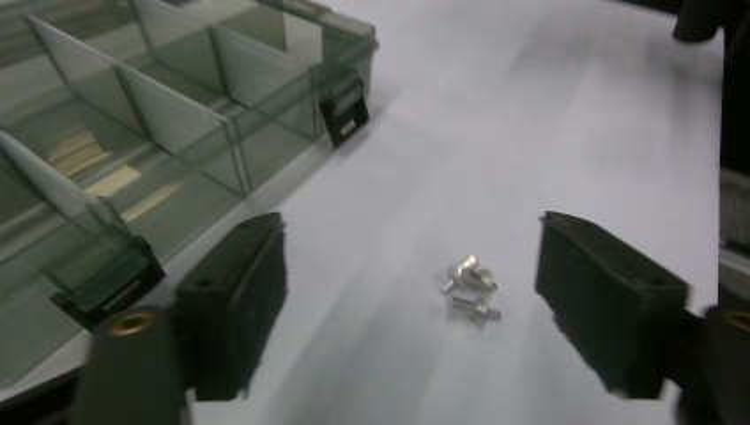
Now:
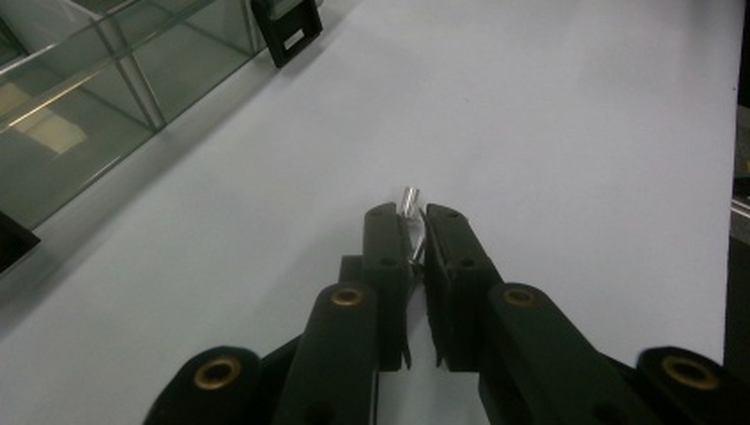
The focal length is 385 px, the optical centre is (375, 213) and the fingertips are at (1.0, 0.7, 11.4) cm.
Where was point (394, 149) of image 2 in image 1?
[431, 213]
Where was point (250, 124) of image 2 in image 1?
[314, 193]
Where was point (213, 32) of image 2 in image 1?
[288, 124]
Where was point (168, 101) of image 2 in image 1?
[255, 176]
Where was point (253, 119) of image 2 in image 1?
[316, 188]
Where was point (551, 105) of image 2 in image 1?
[558, 177]
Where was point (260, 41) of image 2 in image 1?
[323, 129]
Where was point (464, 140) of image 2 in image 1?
[488, 206]
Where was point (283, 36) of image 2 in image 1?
[339, 124]
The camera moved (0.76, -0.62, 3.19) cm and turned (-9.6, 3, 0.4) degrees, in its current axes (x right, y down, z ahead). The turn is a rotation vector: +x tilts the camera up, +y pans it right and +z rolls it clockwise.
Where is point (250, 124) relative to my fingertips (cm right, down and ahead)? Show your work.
Match in image 1: (314, 193)
Lens distortion: small
With the camera's turn undone = (314, 193) rotated by (9.6, -3, -0.4) degrees = (291, 127)
Disparity in x = 291 - 250 = 41 px
Pixels from centre = 291 - 375 = -84 px
Depth = (focal length * move right - pixels from centre * move ahead) / disparity = (385 * 0.76 - (-84) * 3.19) / 41 = (292.6 - (-267.96)) / 41 = 560.56 / 41 = 13.7 cm
Right of the camera = (x - centre x) * depth / focal length = (250 - 375) * 13.7 / 385 = -4.4 cm
Down from the camera = (y - centre y) * depth / focal length = (124 - 213) * 13.7 / 385 = -3.2 cm
Offset = (right, down, depth) - fingertips = (-4.4, -3.2, 13.7) - (1.0, 0.7, 11.4) = (-5.4, -3.9, 2.3) cm
Is that point where the fingertips would close? no
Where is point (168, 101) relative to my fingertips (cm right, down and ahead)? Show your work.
Match in image 1: (255, 176)
Lens distortion: small
With the camera's turn undone = (255, 176) rotated by (9.6, -3, -0.4) degrees = (228, 109)
Disparity in x = 228 - 168 = 60 px
Pixels from centre = 228 - 375 = -147 px
Depth = (focal length * move right - pixels from centre * move ahead) / disparity = (385 * 0.76 - (-147) * 3.19) / 60 = (292.6 - (-468.93)) / 60 = 761.53 / 60 = 12.7 cm
Right of the camera = (x - centre x) * depth / focal length = (168 - 375) * 12.7 / 385 = -6.8 cm
Down from the camera = (y - centre y) * depth / focal length = (101 - 213) * 12.7 / 385 = -3.7 cm
Offset = (right, down, depth) - fingertips = (-6.8, -3.7, 12.7) - (1.0, 0.7, 11.4) = (-7.8, -4.4, 1.3) cm
Is that point where the fingertips would close? no
